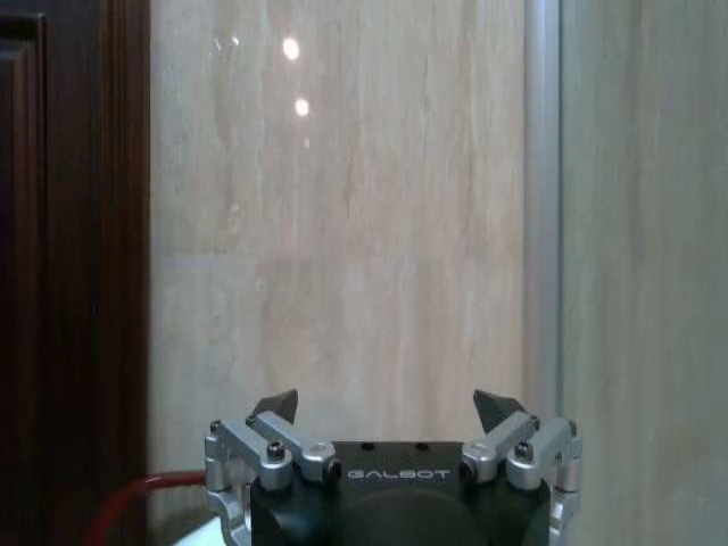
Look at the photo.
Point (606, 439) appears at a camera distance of 52.6 cm.
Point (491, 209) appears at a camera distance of 50.9 cm.
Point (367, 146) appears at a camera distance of 49.2 cm.
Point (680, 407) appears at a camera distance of 53.9 cm.
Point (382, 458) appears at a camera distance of 13.6 cm.
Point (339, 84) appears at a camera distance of 48.8 cm.
